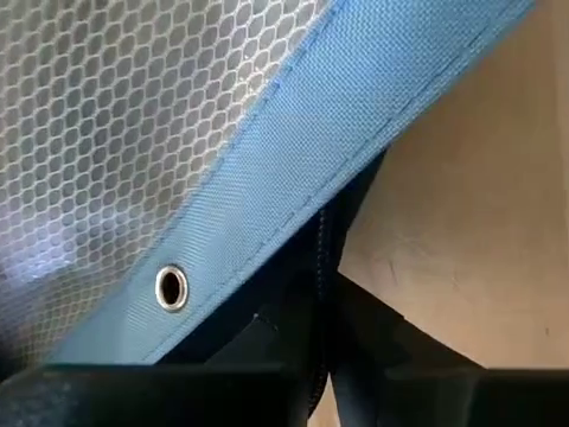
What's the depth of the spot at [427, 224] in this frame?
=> The depth is 118 millimetres.
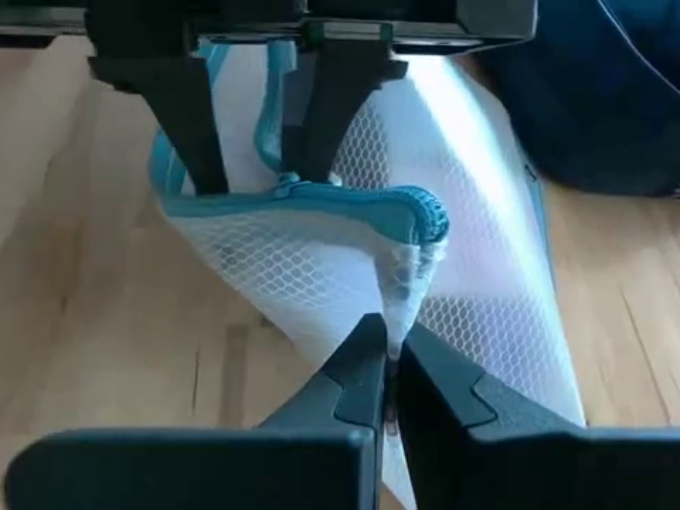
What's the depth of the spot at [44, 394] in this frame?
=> The depth is 161 millimetres.
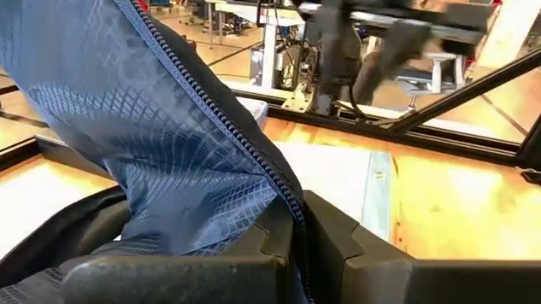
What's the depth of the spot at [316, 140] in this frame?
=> The depth is 504 millimetres.
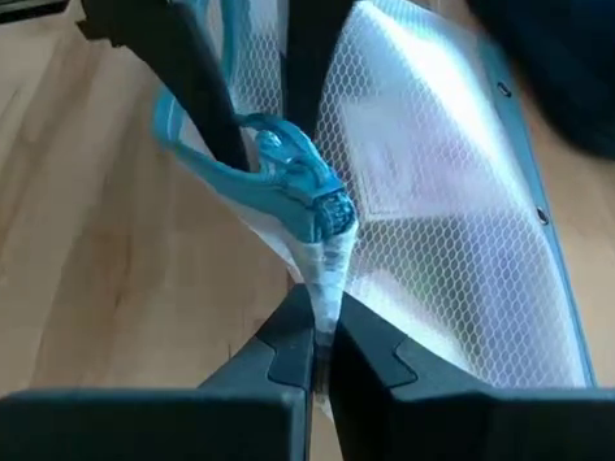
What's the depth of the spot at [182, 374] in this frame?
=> The depth is 176 millimetres.
